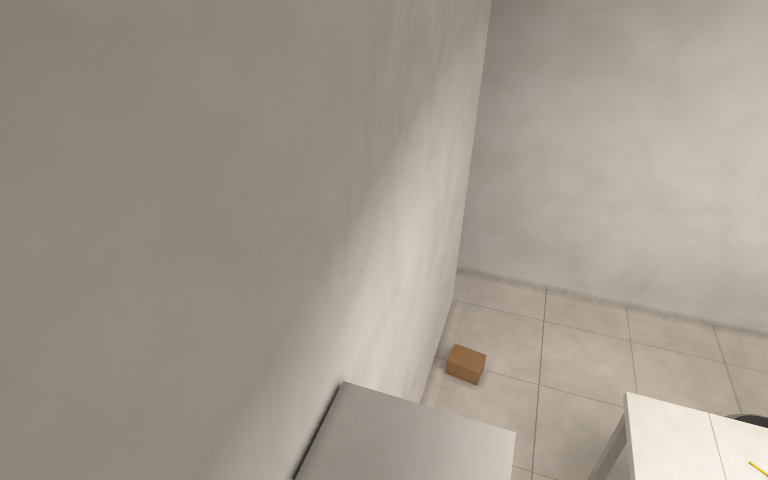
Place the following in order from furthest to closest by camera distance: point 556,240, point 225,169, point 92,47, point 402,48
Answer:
point 556,240 > point 402,48 > point 225,169 > point 92,47

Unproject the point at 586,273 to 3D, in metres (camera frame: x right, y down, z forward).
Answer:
(1.566, 0.259, 3.515)

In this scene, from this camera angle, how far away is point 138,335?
43.9 cm

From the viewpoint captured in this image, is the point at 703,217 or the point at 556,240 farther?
the point at 556,240

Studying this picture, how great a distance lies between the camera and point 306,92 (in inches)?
26.09

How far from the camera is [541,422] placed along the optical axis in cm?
275.0

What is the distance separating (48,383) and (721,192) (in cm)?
349.6

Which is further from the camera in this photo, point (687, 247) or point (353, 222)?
point (687, 247)

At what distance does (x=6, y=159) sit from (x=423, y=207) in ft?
4.76

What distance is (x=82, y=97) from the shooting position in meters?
0.34

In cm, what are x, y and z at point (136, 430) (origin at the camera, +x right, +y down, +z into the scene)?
(-25.2, 19.4, 46.3)

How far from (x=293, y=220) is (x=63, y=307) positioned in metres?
0.37

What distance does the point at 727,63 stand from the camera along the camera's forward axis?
2.49 metres

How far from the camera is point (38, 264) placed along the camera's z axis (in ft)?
1.08

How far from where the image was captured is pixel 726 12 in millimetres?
2371

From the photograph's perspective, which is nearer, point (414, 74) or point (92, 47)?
point (92, 47)

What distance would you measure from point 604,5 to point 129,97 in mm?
2841

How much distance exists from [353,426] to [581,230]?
281.2 cm

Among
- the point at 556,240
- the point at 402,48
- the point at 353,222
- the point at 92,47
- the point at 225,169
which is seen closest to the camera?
the point at 92,47

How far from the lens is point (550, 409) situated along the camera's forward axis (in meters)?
2.82

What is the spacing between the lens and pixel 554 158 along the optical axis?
3.09 m

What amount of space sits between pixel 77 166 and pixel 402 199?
1.05 metres

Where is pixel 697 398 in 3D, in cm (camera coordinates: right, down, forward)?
(199.6, 100.9, 289.3)
